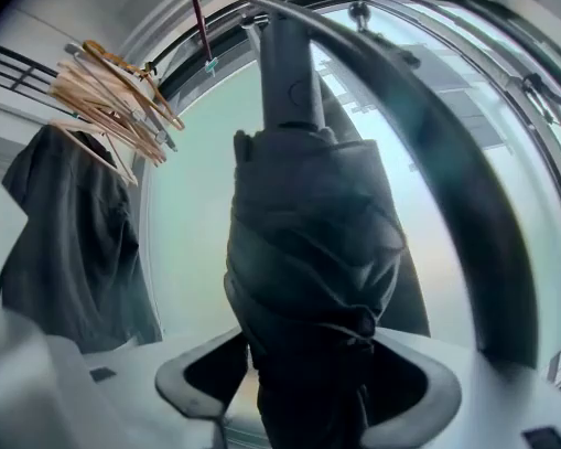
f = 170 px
Operator: Determine the additional camera distance of the spot at (384, 103) over the spot at (428, 234). In centimeters, please. Say it as you would aloud.
Robot: Eight centimetres.
Operator: Determine the additional camera distance of the spot at (215, 330) over the folded black umbrella at (314, 265). In centimeters, please. Say it as you would aloud.
Robot: Forty-one centimetres.
Operator: Determine the additional camera distance of the spot at (200, 214) over the spot at (435, 327). In centimeters, please. Say it as you would aloud.
Robot: Thirty-five centimetres.
